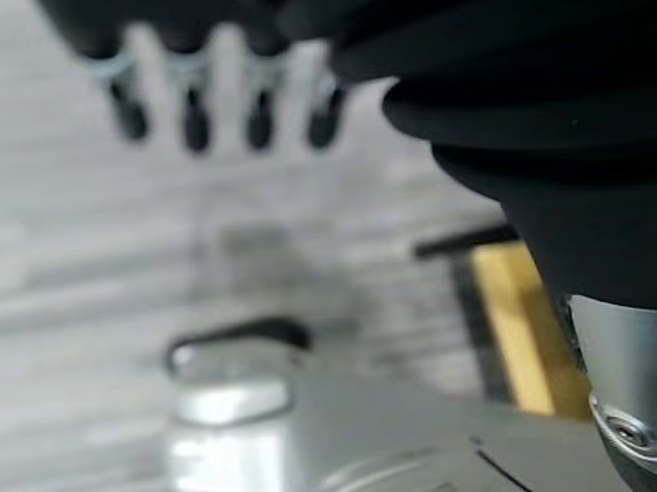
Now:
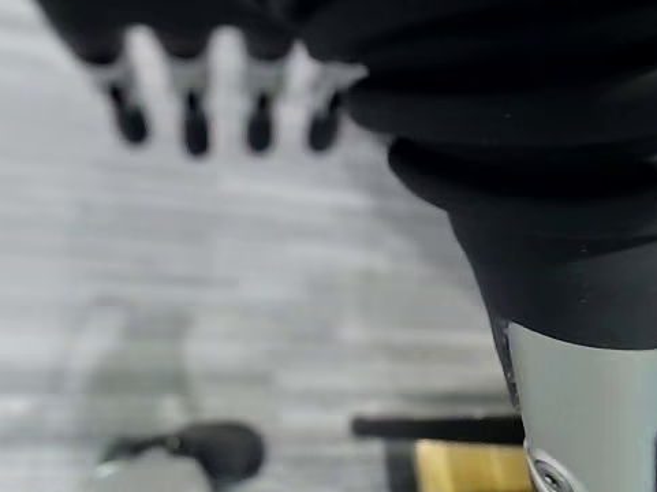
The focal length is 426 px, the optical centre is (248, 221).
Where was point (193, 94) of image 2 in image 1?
on the gripper
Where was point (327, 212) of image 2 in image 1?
hidden
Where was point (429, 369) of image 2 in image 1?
hidden
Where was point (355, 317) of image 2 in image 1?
[403, 153]
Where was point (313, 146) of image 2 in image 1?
on the gripper
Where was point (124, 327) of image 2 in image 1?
[184, 209]
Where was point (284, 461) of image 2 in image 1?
[352, 292]
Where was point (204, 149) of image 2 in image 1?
on the gripper
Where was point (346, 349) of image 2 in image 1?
[397, 185]
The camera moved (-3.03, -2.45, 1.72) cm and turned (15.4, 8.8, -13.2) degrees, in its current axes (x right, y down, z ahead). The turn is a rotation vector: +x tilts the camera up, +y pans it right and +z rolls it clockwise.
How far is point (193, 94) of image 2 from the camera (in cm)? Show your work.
In image 1: it moves with the camera, so can't triangulate
Estimated depth: about 14.7 cm
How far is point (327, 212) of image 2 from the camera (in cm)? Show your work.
In image 1: hidden, so can't triangulate
Estimated depth: about 62.8 cm
